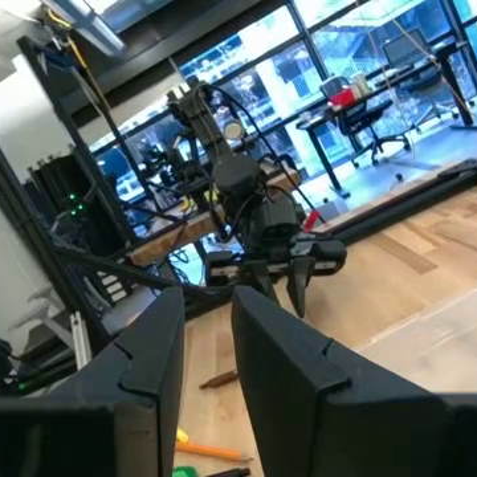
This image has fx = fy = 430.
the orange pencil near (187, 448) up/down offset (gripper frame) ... 30 cm down
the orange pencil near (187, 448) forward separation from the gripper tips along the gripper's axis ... 24 cm
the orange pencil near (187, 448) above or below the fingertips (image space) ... below
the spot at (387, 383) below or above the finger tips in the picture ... below
